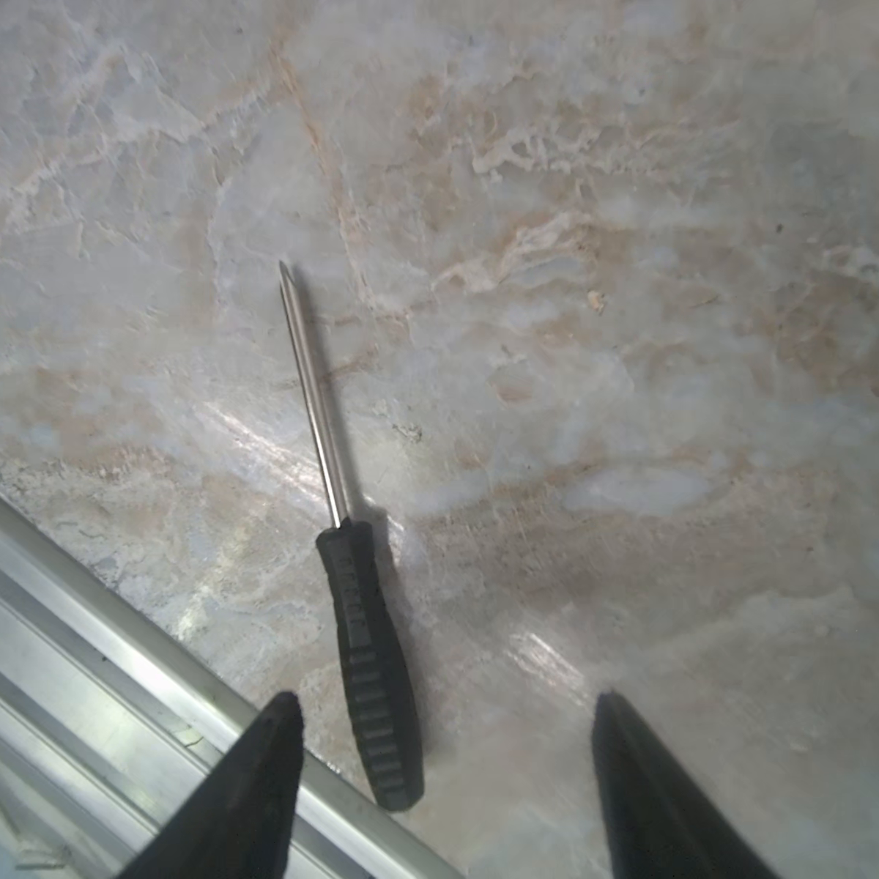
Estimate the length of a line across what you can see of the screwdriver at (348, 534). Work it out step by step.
Real size ~ 1.6 cm
Opposite edges: (315, 541), (372, 530)
Size in pixels = sqrt((372 - 315)**2 + (541 - 530)**2) = 58 px
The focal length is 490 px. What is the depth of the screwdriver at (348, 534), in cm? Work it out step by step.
Distance from the camera = focal length * real size / size in pixels = 490 * 1.6 / 58 = 13.5 cm
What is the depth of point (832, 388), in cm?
12.6
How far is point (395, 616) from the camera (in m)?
0.145
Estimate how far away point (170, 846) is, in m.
0.061
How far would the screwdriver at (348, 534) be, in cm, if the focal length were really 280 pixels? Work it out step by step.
Distance from the camera = focal length * real size / size in pixels = 280 * 1.6 / 58 = 7.7 cm
